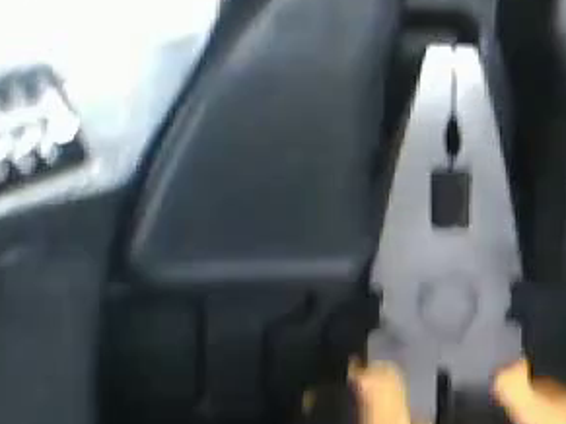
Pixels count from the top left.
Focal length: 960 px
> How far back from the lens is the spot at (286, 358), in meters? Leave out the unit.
0.161
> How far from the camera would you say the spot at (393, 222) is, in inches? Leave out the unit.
5.9
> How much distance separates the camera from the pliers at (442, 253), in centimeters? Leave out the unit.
15.1
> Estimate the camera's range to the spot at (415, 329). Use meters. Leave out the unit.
0.153
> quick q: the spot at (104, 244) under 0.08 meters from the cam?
No
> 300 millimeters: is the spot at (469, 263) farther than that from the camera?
No
